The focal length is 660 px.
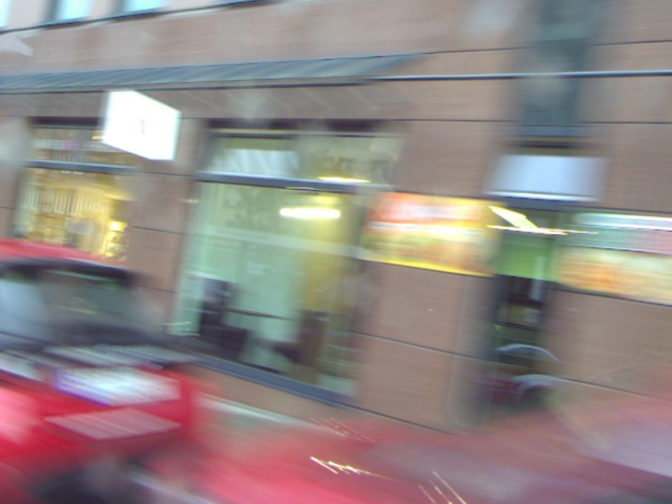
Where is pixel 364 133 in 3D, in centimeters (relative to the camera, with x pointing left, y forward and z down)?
(-28, 668, -115)

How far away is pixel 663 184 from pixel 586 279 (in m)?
0.87

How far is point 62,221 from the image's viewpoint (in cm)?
2090

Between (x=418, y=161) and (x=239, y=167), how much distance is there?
11.7 feet

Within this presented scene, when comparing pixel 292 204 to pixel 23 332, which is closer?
pixel 23 332

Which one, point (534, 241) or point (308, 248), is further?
point (534, 241)

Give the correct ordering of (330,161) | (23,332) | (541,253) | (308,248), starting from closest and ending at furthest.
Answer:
(23,332)
(330,161)
(308,248)
(541,253)

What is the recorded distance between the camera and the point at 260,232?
9.02m

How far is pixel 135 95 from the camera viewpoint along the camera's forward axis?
24.5ft

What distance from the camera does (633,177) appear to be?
5163 millimetres

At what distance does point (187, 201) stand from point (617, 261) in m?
4.71

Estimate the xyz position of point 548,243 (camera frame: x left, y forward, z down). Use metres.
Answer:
(-4.13, 13.02, -0.16)

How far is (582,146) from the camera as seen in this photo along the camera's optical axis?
640 cm

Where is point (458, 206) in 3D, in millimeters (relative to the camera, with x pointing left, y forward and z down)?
(-1080, 5897, -387)

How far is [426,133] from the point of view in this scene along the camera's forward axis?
6.16 meters

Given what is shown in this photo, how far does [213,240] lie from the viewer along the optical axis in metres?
8.74

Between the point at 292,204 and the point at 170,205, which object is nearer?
the point at 170,205

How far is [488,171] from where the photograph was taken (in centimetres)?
582

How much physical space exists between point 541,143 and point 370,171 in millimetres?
3115

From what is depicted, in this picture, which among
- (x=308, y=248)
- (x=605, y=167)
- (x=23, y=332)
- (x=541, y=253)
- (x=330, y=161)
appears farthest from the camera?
(x=541, y=253)

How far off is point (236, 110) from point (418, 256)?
278 centimetres

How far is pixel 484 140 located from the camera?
19.1ft

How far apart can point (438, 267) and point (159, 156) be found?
3.79 m
